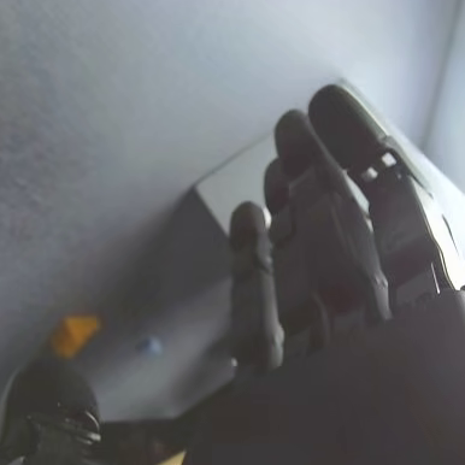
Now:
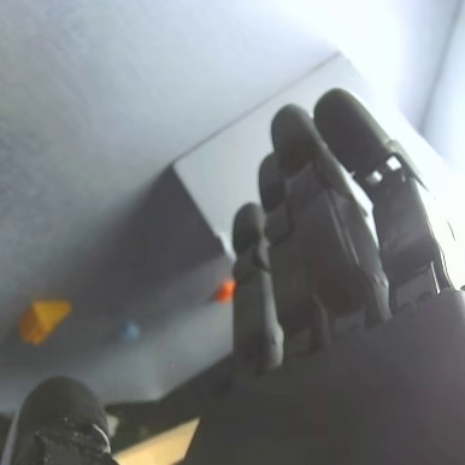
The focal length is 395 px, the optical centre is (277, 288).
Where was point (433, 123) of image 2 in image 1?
[435, 141]
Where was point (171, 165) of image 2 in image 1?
[194, 187]
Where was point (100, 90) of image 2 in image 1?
[132, 122]
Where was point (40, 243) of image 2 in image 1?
[75, 261]
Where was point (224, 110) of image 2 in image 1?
[241, 135]
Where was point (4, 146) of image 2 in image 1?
[48, 173]
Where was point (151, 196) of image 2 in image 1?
[174, 216]
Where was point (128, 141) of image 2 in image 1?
[155, 166]
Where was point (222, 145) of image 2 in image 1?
[239, 166]
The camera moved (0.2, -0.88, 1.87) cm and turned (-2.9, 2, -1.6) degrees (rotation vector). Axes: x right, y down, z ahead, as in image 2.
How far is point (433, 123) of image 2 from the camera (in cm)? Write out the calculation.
Same point in image 1: (435, 141)
Lens distortion: small
Corrected for the turn = (435, 141) rotated by (2.9, -2, 1.6) degrees = (427, 124)
Parallax in x = 427 − 433 = -6 px, too small to triangulate
Estimated depth ≈ 42.8 cm
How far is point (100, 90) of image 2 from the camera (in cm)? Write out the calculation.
Same point in image 1: (132, 122)
Lens distortion: small
Corrected for the turn = (132, 122) rotated by (2.9, -2, 1.6) degrees = (118, 91)
Parallax in x = 118 − 100 = 18 px
Pixels from centre = 118 − 277 = -159 px
Depth = (focal length × move right − pixels from centre × move ahead) ÷ parallax = (395 × 0.2 − (-159) × 1.87) ÷ 18 = (79 − (-297.33)) ÷ 18 = 376.33 ÷ 18 = 20.9 cm
